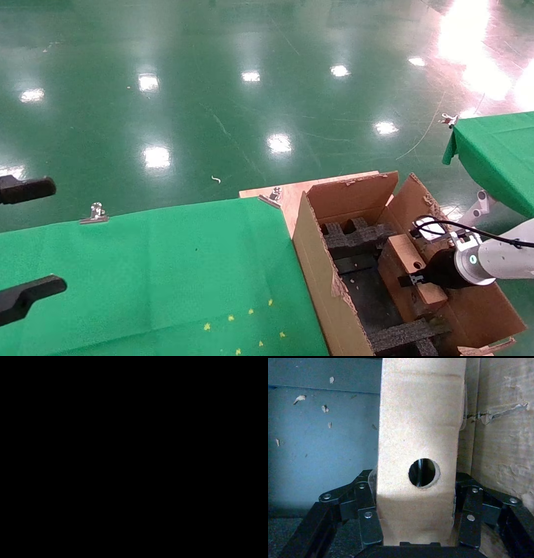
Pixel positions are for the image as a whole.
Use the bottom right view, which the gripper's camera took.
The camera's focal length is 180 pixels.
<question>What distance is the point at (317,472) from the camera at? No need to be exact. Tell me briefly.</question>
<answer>About 24 cm.</answer>
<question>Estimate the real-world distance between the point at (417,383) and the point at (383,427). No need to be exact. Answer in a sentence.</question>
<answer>I'd say 3 cm.</answer>
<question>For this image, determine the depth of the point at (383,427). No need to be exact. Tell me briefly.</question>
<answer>Roughly 11 cm.</answer>
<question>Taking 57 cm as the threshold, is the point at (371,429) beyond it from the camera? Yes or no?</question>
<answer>no</answer>
